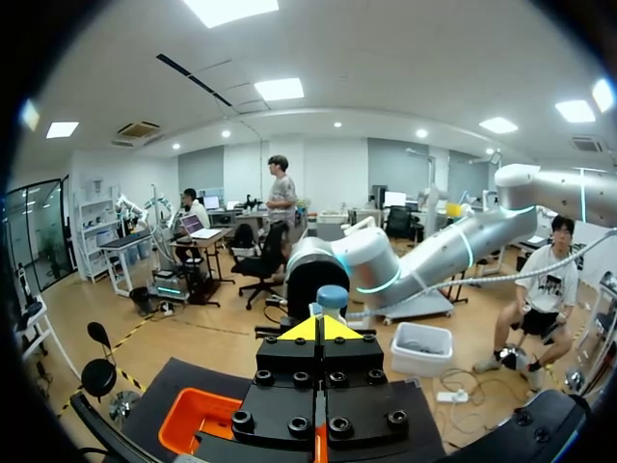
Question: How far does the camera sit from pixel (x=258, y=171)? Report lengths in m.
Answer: 4.78 metres

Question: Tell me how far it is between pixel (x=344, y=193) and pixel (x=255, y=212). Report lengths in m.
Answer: 2.19 metres

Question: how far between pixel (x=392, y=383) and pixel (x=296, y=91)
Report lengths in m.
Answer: 3.02 metres

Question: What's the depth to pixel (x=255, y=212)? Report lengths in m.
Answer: 3.95 metres

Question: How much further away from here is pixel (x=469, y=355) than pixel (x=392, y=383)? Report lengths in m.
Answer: 0.76 metres

